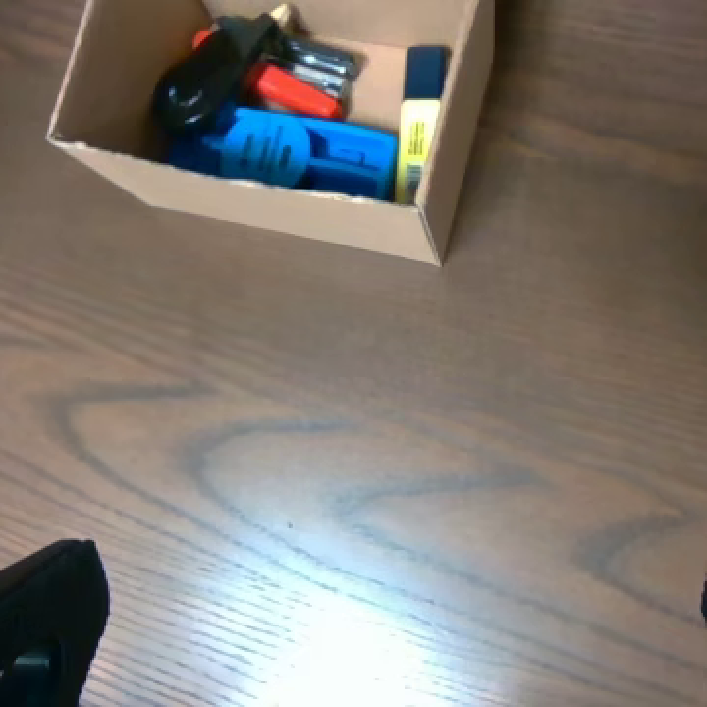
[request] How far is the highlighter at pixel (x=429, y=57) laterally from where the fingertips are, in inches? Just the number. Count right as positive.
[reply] +0.6
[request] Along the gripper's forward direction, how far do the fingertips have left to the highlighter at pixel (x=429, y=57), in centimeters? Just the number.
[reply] 33.9
